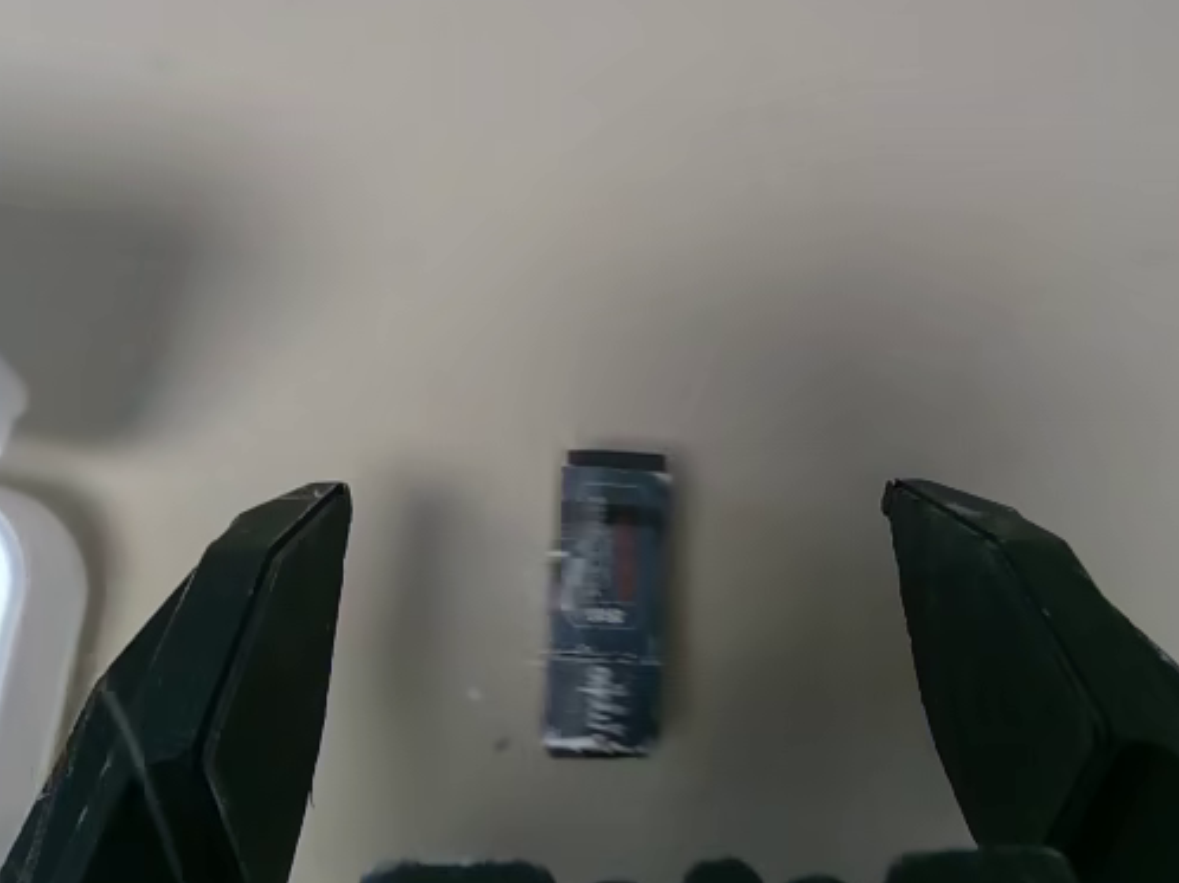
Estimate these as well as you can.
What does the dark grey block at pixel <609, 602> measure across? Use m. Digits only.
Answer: 0.017
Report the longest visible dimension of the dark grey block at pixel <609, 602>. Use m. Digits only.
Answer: 0.041
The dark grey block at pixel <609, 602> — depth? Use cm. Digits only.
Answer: 12.7
